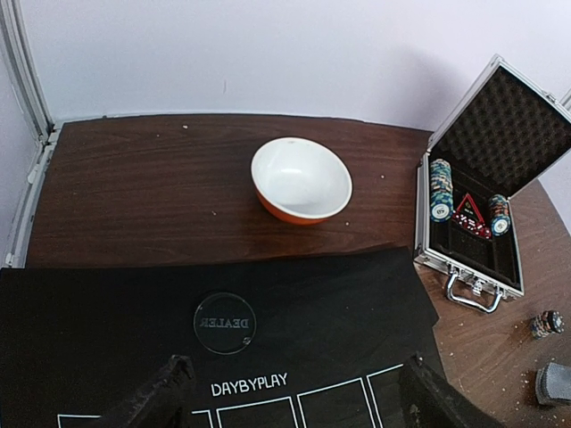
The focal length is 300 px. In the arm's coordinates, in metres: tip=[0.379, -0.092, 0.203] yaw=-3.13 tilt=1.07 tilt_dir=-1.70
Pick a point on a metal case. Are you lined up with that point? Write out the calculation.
Metal case: at (480, 281)
Going straight down, the gripper lands at: (246, 394)
Gap right in the image ~ 0.303 m
Gap up in the image ~ 0.131 m
Image right, in the arm's axes = (cos(yaw), sin(yaw)) = (cos(-3.13), sin(-3.13)) = (-1.000, -0.012)
Image up, in the arm's axes = (-sin(yaw), cos(yaw)) = (0.012, -1.000)
Move = gap right * image right + gap up * image up = 0.303 * (-1.000, -0.012) + 0.131 * (0.012, -1.000) = (-0.301, -0.135) m
New position = tip + move = (0.379, -0.092) + (-0.301, -0.135) = (0.078, -0.227) m
Length of the move = sqrt((-0.301)**2 + (-0.135)**2) = 0.330 m
Lined up (within 0.02 m)? 0.330 >= 0.02, so no
